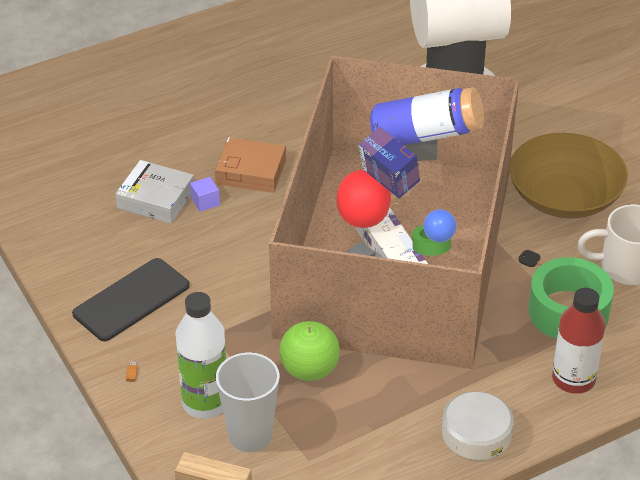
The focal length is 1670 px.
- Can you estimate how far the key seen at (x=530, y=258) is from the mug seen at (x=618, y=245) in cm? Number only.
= 13
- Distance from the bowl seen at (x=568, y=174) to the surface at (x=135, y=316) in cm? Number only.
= 65
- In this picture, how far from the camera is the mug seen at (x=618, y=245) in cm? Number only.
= 218
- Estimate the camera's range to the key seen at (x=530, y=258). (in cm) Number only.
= 224
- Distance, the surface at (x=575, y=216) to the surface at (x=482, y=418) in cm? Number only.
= 39
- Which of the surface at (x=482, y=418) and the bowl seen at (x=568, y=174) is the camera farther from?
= bowl seen at (x=568, y=174)
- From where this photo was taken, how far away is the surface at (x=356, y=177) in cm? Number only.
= 219
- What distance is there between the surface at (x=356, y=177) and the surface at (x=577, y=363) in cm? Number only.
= 39
